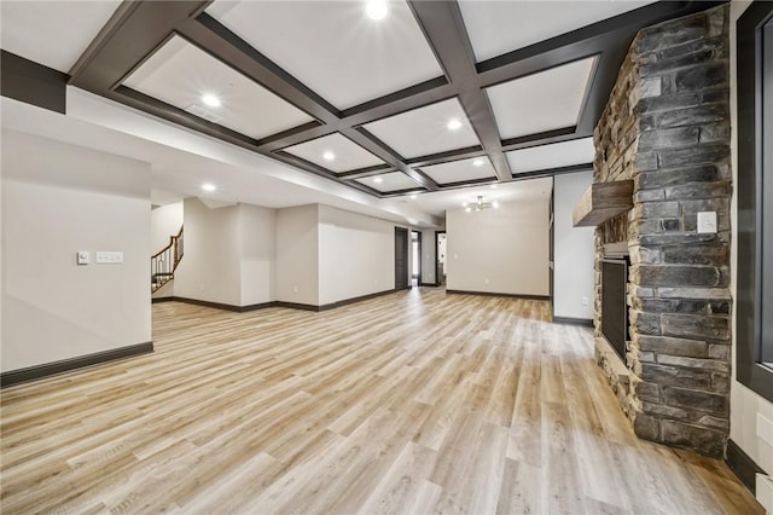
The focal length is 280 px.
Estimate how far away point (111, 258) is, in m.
3.260
